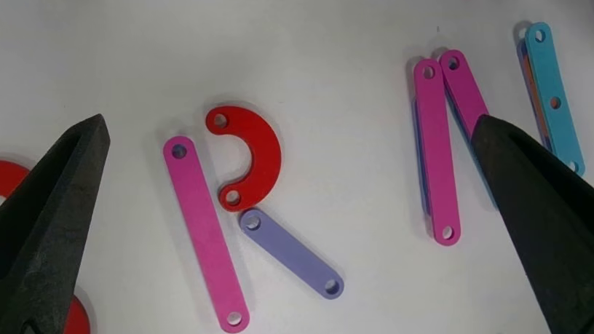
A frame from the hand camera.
Looking at this photo, what's the depth of the spot at (35, 138)? Reply in plain English.
I'd say 27.3cm.
depth check: the spot at (307, 13) vs the spot at (576, 57), which is farther
Reply in plain English.
It would be the spot at (576, 57).
how far away is the spot at (231, 163) from the spot at (394, 202)
Reply in plain English.
~11.9cm
please estimate depth for the spot at (231, 163)
Reply in plain English.
30.6cm, roughly.
How far from the camera would you say the spot at (351, 171) is? Reply in plain English.
32.8cm.
I want to know how far the spot at (221, 303) is from the camera. Reply in plain English.
Looks like 29.8cm.
